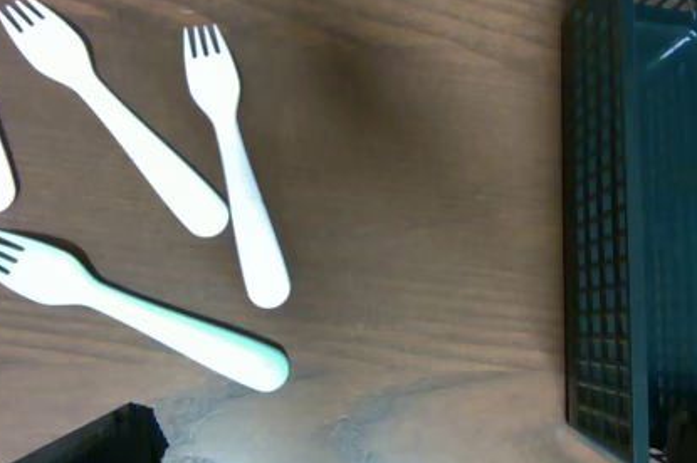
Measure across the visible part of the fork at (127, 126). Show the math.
True span ≈ 15.8 cm
Opposite edges: (11, 4), (224, 227)
Apparent span = √((224 − 11)² + (227 − 4)²) = 308 px
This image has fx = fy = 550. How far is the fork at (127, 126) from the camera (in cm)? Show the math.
Depth = focal length × true span / apparent span = 550 × 15.8 / 308 = 28.2 cm
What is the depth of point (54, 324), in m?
0.259
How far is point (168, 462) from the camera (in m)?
0.261
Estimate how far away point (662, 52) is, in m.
0.354
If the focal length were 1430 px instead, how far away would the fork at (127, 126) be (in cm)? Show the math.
Depth = focal length × true span / apparent span = 1430 × 15.8 / 308 = 73.4 cm
